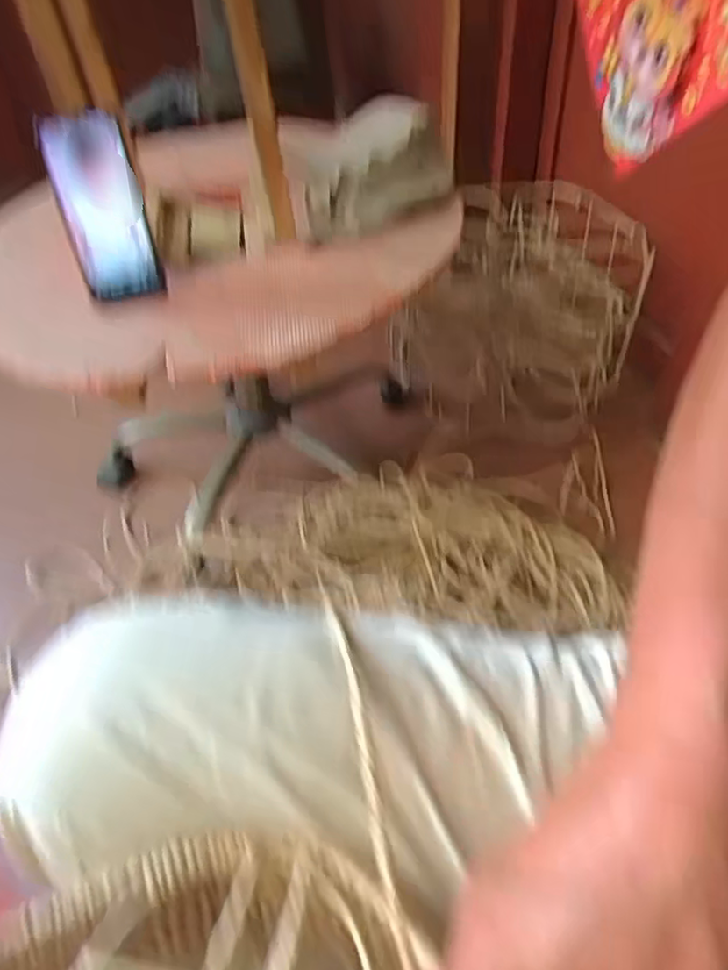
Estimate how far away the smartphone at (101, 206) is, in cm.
61.5
